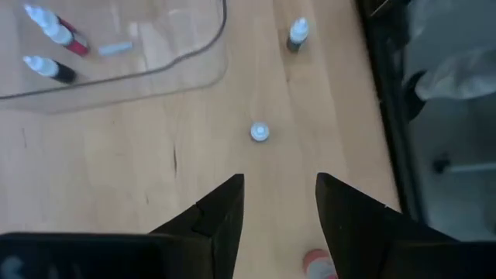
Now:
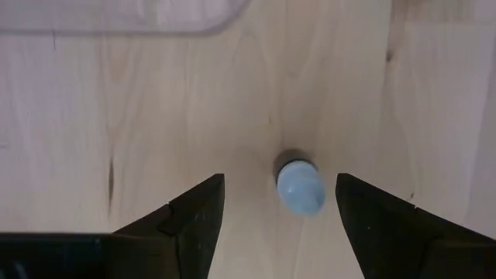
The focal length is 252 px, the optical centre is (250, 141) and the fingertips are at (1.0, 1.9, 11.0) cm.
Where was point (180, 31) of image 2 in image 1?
[200, 86]
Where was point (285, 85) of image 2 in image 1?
[247, 98]
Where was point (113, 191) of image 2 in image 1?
[177, 168]
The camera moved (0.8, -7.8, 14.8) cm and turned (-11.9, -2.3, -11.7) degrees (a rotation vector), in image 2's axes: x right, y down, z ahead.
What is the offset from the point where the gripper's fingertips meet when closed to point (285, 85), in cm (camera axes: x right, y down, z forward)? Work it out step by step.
In image 1: (247, 98)
Lens distortion: too large to triangulate
Depth by eye ≈ 13.9 cm
Right of the camera = (x - centre x) × depth / focal length = (285 - 250) × 13.9 / 252 = 1.9 cm
Down from the camera = (y - centre y) × depth / focal length = (85 - 141) × 13.9 / 252 = -3.1 cm
Offset = (right, down, depth) - fingertips = (1.9, -3.1, 13.9) - (1.0, 1.9, 11.0) = (0.9, -5.0, 2.9) cm
Between the fingers? no
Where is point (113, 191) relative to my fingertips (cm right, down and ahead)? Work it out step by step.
In image 1: (177, 168)
Lens distortion: small
Without the rotation = (177, 168) rotated by (11.9, 2.3, 11.7) degrees = (189, 102)
Shift in y = 102 - 191 = -89 px
Pixels from centre = 102 - 141 = -39 px
Depth = (focal length × move down - pixels from centre × move ahead) / shift = (252 × (-7.8) - (-39) × 14.8) / (-89) = (-1965.6 - (-577.2)) / (-89) = -1388.4 / (-89) = 15.6 cm
Right of the camera = (x - centre x) × depth / focal length = (113 - 250) × 15.6 / 252 = -8.5 cm
Down from the camera = (y - centre y) × depth / focal length = (191 - 141) × 15.6 / 252 = 3.1 cm
Offset = (right, down, depth) - fingertips = (-8.5, 3.1, 15.6) - (1.0, 1.9, 11.0) = (-9.5, 1.2, 4.6) cm
Between the fingers? no
